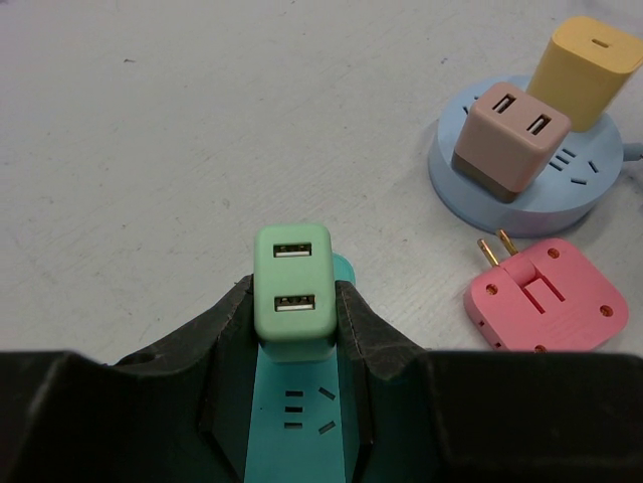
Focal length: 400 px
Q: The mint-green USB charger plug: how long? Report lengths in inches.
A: 1.8 inches.
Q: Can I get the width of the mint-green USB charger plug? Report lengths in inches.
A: 1.0 inches.
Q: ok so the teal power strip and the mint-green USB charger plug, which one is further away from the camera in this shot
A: The teal power strip.
